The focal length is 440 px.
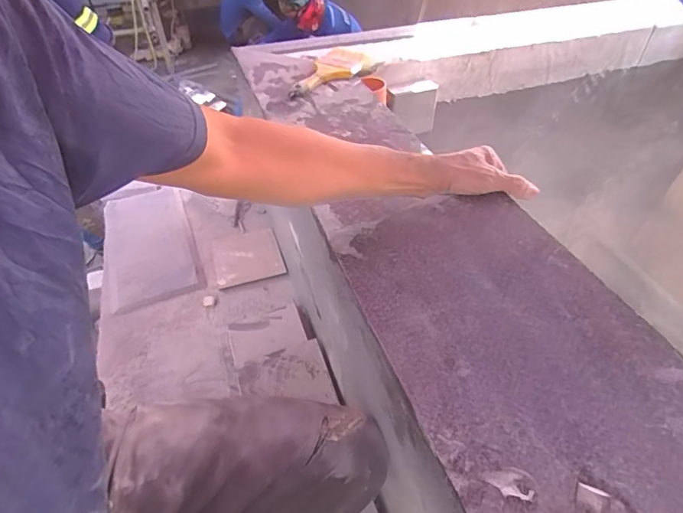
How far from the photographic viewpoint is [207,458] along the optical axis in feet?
1.50

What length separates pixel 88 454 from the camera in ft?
1.04

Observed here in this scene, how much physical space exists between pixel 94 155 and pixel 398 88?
91.4cm

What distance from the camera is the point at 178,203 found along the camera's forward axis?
4.527 ft

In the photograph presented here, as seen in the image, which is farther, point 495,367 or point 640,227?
point 640,227

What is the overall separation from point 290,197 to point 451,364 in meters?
0.23

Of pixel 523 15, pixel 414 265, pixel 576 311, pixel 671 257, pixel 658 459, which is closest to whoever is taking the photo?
pixel 658 459

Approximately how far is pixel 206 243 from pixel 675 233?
1.49m

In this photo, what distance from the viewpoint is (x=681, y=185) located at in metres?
1.35

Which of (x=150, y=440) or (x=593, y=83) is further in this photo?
(x=593, y=83)

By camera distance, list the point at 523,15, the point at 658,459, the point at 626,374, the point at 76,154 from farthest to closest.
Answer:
the point at 523,15 > the point at 626,374 > the point at 658,459 > the point at 76,154

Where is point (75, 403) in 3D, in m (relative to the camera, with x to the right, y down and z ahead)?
(-0.177, 0.098, 0.292)

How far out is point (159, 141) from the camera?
1.050 feet

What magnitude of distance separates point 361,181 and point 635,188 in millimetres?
1334

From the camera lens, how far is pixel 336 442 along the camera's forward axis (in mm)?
505

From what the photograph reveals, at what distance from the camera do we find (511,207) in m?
0.53

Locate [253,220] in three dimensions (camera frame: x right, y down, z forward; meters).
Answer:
(-0.260, -0.108, 1.296)

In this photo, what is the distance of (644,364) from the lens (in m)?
0.37

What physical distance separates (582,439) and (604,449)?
0.050ft

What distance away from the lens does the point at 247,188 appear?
0.44 meters

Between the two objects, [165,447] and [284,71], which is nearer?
[165,447]

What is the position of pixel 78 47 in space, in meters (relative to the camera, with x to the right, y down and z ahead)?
(-0.159, -0.127, 0.265)

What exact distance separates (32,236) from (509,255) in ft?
1.39
